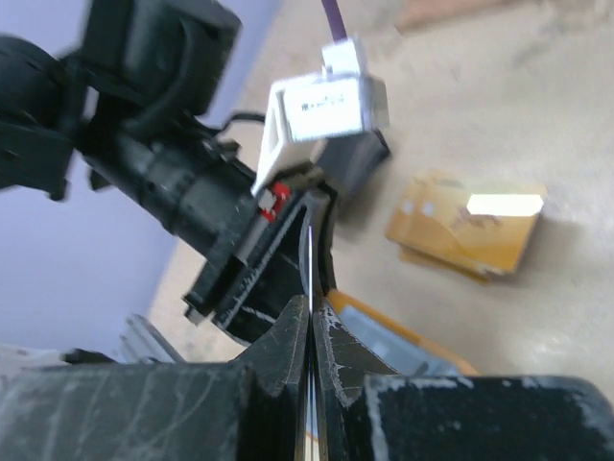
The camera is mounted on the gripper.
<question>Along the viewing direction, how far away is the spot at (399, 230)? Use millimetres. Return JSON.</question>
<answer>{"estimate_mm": 304}</answer>
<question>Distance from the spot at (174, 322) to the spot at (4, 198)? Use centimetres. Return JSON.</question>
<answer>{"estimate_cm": 30.3}</answer>
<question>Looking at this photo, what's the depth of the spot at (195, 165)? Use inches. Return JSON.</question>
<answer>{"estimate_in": 8.9}</answer>
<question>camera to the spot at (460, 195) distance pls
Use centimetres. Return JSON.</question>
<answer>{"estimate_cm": 27.3}</answer>
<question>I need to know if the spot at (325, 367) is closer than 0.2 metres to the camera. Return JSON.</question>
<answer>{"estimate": true}</answer>
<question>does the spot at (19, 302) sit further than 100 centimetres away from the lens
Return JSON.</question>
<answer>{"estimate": false}</answer>
